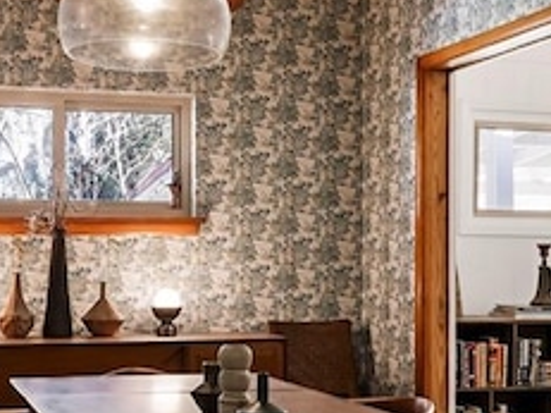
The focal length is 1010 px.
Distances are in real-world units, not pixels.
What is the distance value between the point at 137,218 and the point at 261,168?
754 millimetres

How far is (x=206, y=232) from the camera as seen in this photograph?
18.1ft

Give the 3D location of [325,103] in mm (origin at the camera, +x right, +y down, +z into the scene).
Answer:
(282, -578, 5781)

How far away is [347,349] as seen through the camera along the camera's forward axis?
554 cm

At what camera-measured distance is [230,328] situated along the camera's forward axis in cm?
554

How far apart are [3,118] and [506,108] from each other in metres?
2.92

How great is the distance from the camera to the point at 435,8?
5.06 meters

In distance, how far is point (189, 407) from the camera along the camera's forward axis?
2.81m

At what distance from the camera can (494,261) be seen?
5.99 m

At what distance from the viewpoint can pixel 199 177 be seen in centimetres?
554

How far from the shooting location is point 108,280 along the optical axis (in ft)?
17.5

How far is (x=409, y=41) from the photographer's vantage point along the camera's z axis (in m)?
5.30

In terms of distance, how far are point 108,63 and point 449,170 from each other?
2483 mm

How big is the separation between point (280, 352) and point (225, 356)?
7.95 ft

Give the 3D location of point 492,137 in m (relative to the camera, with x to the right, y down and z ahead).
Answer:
(1.30, -0.41, 6.13)

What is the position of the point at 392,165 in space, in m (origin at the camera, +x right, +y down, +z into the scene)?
(0.63, -0.21, 5.45)

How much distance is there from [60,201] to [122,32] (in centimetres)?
264
